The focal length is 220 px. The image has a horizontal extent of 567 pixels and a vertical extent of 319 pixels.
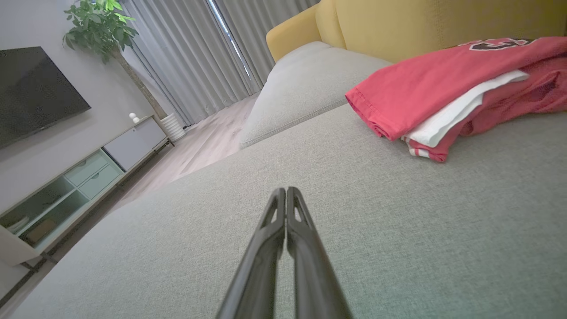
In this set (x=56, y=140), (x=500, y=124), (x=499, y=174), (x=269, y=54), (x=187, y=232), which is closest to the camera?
(x=499, y=174)

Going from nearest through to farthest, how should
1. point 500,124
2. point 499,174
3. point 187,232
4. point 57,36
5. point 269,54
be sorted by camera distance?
point 499,174 → point 500,124 → point 187,232 → point 57,36 → point 269,54

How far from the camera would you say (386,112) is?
0.255 metres

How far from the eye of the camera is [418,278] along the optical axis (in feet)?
0.473

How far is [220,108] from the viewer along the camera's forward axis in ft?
12.573

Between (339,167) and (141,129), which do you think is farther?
(141,129)

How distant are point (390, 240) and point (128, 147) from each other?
2813mm

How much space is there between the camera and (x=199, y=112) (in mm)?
3874

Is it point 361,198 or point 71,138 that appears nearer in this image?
point 361,198

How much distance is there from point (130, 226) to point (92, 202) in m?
1.978

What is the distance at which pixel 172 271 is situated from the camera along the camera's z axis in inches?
9.83

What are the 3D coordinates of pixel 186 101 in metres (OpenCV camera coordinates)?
(-1.693, -1.321, 3.789)

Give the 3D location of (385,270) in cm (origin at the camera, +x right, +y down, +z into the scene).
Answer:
(7.4, 6.8, 15.7)

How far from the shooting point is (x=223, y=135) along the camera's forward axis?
89.24 inches

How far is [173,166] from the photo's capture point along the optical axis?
7.165 ft

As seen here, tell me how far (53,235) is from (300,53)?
93.56 inches

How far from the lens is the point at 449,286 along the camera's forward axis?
0.439ft

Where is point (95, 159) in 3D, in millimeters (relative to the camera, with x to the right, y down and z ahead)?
(-1746, -167, 1976)

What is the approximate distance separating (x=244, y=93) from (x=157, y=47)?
4.885 feet

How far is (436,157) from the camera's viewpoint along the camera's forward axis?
0.201 meters

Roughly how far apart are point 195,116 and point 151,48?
46.99 inches

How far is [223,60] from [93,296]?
3.774 m

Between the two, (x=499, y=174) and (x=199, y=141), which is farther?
(x=199, y=141)
